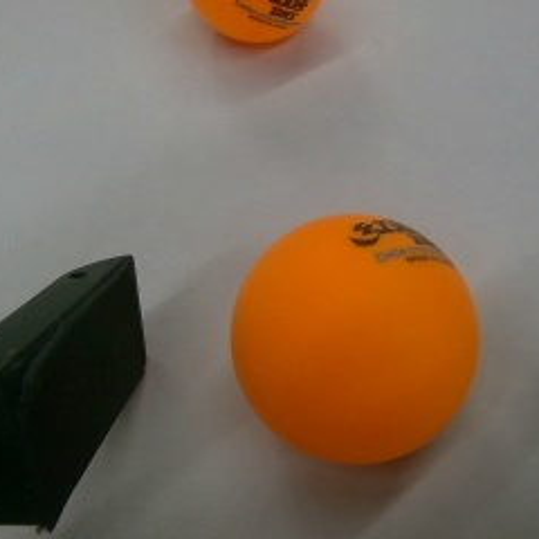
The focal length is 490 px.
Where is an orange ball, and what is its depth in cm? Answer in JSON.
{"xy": [353, 324], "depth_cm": 6.6}
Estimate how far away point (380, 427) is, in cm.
6.9
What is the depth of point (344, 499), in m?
0.088
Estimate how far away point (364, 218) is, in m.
0.074
